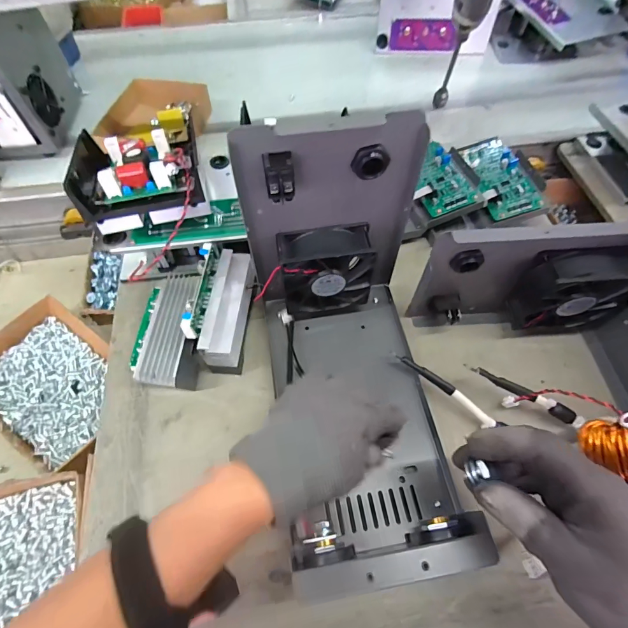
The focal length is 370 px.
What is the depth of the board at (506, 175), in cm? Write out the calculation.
Edge pixels: (484, 140), (522, 215)
Physical size: about 11.6 cm
Apparent size = sqrt((522 - 484)^2 + (215 - 140)^2) = 84 px
Depth = focal length * physical size / apparent size = 370 * 11.6 / 84 = 51.1 cm
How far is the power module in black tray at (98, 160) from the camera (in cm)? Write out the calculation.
Edge pixels: (63, 187), (202, 187)
Physical size: about 15.4 cm
Apparent size = 202 - 63 = 139 px
Depth = focal length * physical size / apparent size = 370 * 15.4 / 139 = 41.0 cm
